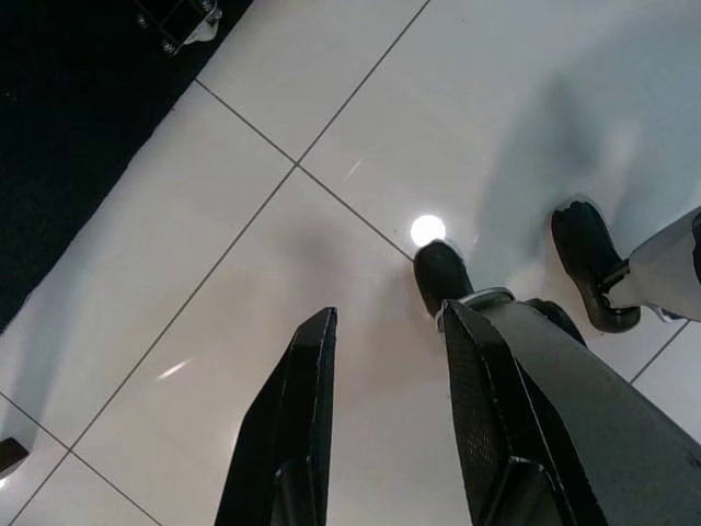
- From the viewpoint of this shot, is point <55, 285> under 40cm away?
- no
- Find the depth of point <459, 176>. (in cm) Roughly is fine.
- 62cm
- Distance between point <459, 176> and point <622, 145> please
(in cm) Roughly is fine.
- 23cm
